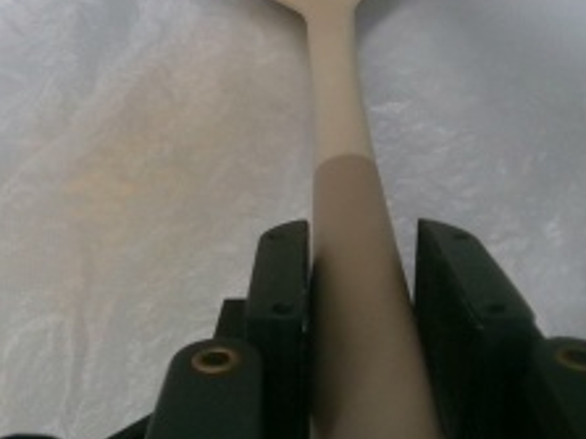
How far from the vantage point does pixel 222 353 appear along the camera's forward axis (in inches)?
2.79

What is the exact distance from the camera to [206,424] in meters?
0.06

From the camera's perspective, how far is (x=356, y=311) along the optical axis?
0.08m

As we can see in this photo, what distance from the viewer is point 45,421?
143 millimetres

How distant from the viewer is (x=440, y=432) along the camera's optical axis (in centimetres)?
7.1

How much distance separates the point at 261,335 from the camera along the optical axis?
0.07m

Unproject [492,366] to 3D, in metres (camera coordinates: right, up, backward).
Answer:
(0.025, -0.018, -0.069)

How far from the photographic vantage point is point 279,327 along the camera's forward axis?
0.239 ft

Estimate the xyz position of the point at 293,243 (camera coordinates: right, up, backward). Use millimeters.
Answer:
(0, -4, -96)

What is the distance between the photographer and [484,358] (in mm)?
69

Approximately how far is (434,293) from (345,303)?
1.4 centimetres

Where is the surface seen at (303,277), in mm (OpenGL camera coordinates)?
(2, -9, -84)

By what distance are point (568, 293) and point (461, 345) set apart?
0.10m

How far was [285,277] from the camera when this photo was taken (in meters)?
0.08

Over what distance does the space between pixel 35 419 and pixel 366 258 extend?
10.3 centimetres
